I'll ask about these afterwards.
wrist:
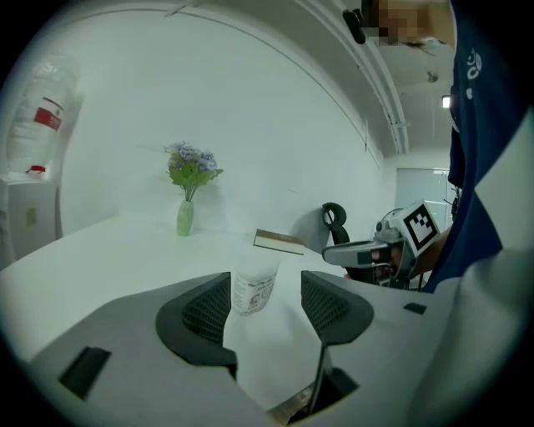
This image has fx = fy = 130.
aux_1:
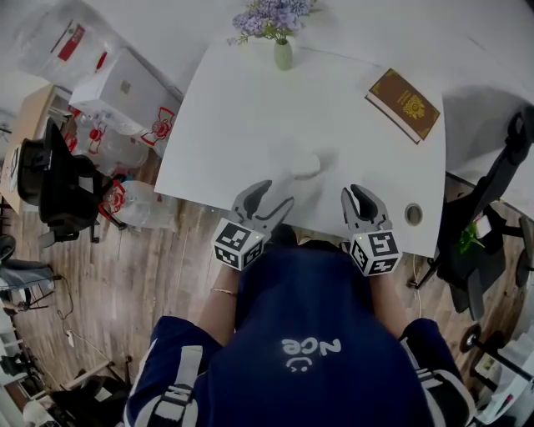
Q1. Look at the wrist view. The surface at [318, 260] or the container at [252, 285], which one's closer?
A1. container at [252, 285]

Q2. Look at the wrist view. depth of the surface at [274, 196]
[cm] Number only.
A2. 74.7

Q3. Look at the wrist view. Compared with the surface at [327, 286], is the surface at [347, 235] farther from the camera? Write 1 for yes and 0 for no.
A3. 1

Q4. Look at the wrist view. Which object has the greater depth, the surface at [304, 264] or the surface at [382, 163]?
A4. surface at [382, 163]

